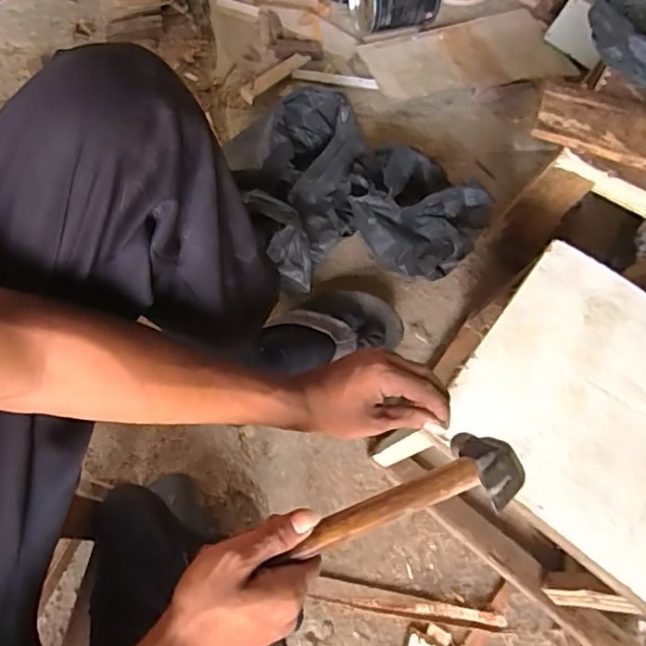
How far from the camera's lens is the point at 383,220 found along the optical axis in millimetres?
752

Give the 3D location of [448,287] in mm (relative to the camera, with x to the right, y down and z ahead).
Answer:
(170, -57, 827)

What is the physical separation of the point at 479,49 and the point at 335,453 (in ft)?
2.427

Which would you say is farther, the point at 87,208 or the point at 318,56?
the point at 318,56

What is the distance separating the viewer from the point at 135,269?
37.0 centimetres

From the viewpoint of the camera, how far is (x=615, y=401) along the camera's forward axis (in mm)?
557

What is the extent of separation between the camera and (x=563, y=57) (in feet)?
3.258

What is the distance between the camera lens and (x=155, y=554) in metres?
0.570

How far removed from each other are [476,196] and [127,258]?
0.505 m

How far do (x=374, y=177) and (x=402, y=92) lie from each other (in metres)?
0.218

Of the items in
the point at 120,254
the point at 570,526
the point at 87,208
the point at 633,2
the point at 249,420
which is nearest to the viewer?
the point at 87,208

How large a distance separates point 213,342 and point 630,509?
370mm

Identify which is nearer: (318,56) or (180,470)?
(180,470)

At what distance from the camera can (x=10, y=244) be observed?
31.6cm

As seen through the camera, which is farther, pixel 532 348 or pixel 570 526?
pixel 532 348

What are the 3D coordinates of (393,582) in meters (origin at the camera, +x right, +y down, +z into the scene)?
(0.070, 0.291, 0.693)

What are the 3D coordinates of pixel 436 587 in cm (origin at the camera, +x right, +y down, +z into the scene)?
(11.8, 29.6, 70.3)

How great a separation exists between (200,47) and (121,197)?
2.430 feet

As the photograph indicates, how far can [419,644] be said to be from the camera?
67.4 centimetres

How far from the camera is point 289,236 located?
0.708m

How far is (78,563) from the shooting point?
675 mm

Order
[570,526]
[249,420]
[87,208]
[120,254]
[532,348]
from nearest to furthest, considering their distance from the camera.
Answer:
1. [87,208]
2. [120,254]
3. [249,420]
4. [570,526]
5. [532,348]

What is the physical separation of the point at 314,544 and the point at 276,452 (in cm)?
31.3
